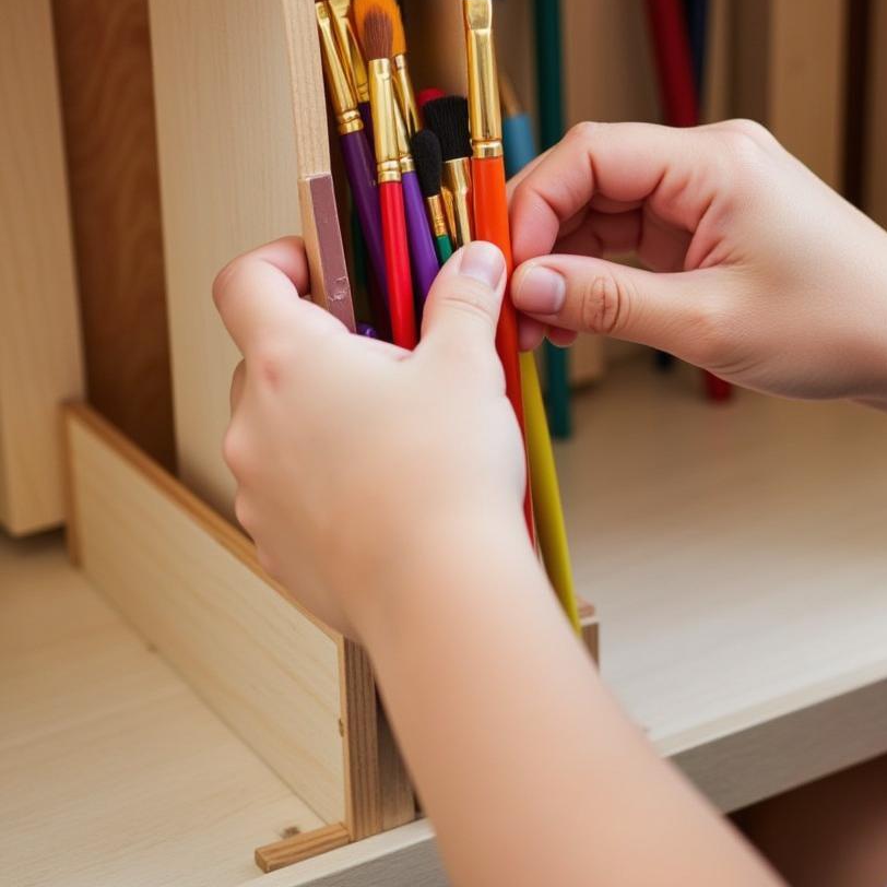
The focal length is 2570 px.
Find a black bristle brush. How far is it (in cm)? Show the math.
Location: (454, 160)
Edges: (446, 95), (464, 245)
Size in pixels = sqrt((464 - 446)^2 + (245 - 95)^2) = 151 px
Real size ≈ 3.9 cm
Depth = focal length * real size / size in pixels = 2570 * 3.9 / 151 = 66.4 cm
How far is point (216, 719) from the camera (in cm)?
78.2
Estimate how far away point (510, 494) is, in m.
0.612
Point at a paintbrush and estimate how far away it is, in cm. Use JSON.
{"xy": [491, 166], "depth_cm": 66.6}
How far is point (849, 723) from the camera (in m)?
0.777
